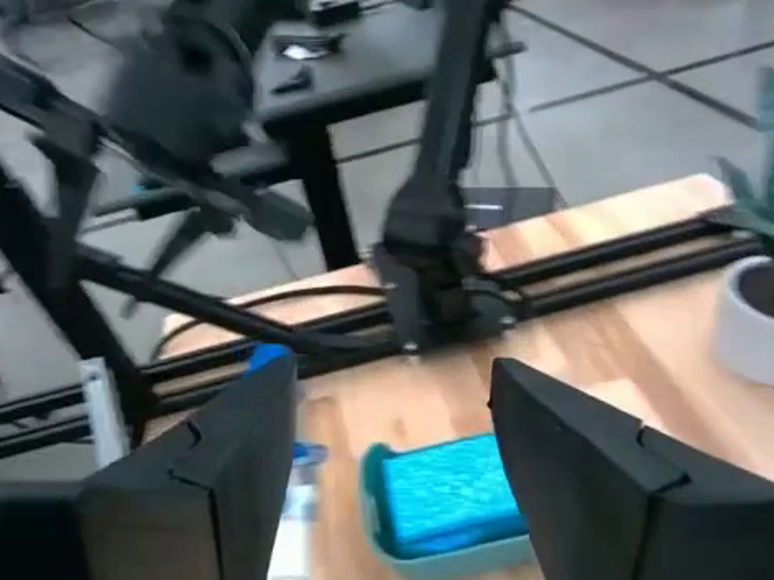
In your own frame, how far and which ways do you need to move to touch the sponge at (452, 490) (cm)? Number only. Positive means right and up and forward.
[6.7, -21.9, 21.7]
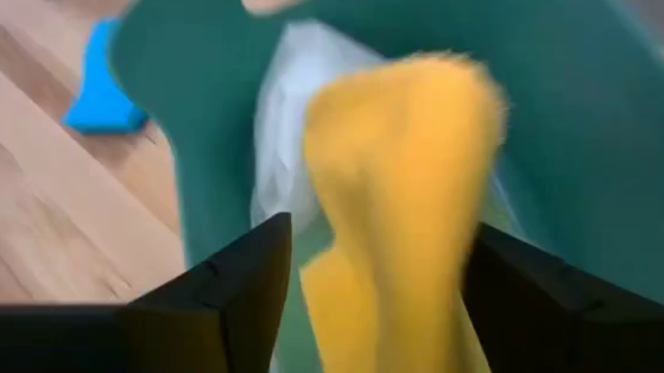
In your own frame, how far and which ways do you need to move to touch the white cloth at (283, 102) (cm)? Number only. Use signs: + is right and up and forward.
[-3.6, 1.8, 8.9]
